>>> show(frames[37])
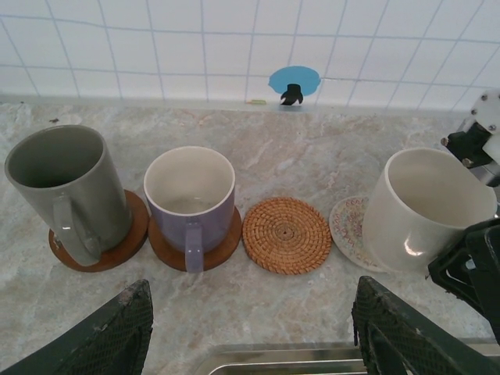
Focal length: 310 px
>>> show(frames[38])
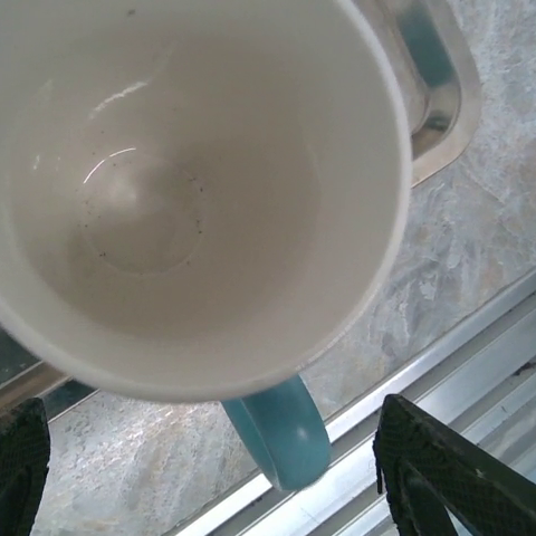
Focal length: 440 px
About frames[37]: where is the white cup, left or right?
right

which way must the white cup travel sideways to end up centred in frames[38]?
right

